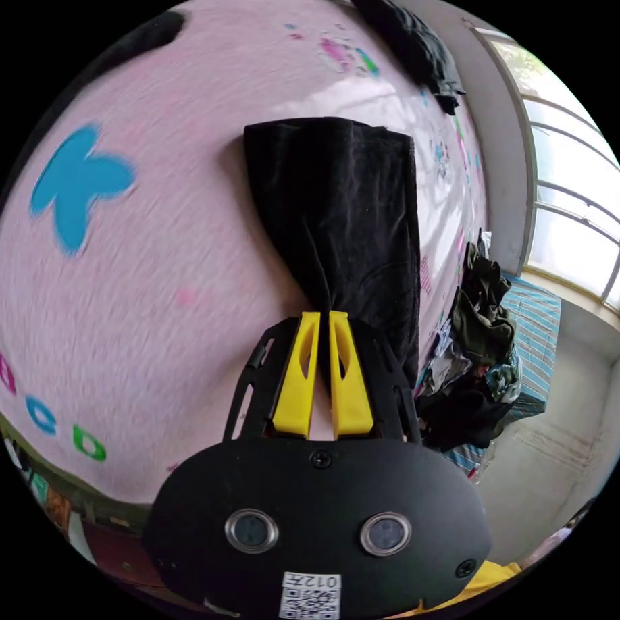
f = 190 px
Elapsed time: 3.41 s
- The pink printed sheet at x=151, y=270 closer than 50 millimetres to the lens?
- No
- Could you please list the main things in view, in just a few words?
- Gripper, black fabric, pink printed sheet, clothes pile, window
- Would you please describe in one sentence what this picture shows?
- A fisheye view shows a gripper with yellow fingers at a piece of black fabric on a pink printed surface, with a pile of clothes and a bright window to the right.
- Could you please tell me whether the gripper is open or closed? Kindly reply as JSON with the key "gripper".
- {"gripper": "closed"}
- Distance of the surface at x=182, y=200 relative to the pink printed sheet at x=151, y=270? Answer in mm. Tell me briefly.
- 56 millimetres
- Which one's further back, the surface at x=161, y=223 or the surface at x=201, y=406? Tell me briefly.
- The surface at x=201, y=406.
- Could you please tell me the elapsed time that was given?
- 3.41 s
